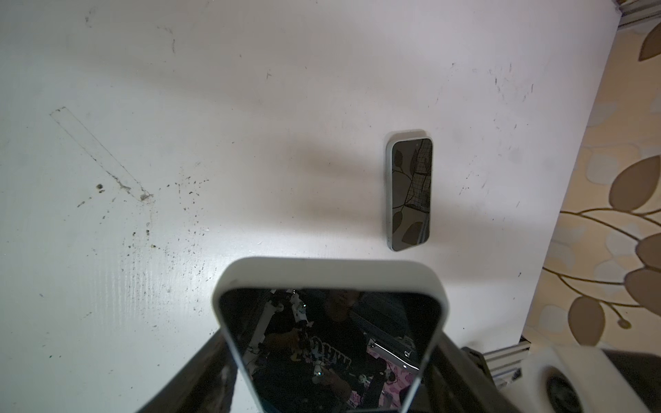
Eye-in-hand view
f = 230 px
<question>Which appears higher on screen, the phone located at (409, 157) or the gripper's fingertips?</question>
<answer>The phone located at (409, 157)</answer>
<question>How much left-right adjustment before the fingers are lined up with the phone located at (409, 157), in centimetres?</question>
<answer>10.8 cm right</answer>
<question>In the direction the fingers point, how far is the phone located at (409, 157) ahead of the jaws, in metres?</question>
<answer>Approx. 0.243 m</answer>
